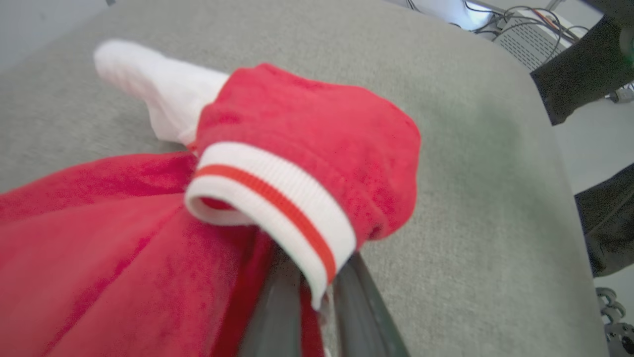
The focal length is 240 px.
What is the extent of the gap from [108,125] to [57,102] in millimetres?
48

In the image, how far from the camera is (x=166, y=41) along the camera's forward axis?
196 mm

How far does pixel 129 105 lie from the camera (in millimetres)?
157

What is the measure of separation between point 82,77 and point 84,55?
0.101ft

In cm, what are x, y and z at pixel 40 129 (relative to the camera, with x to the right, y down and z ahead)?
(-16.8, -2.6, 14.1)

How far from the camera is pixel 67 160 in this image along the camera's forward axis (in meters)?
0.130

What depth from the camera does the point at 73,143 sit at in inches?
5.40

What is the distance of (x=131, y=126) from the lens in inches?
5.84

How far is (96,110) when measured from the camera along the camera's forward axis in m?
0.152

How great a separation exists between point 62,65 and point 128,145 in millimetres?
111

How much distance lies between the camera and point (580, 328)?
0.432 ft

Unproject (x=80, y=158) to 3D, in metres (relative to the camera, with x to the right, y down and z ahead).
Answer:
(-0.131, -0.007, 0.132)

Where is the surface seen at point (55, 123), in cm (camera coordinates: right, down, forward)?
(-16.1, -2.9, 14.4)

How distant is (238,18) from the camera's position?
8.85 inches

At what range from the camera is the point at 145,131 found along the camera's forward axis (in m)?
0.149

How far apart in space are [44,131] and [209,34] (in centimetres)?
13.5

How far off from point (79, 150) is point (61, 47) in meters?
0.129
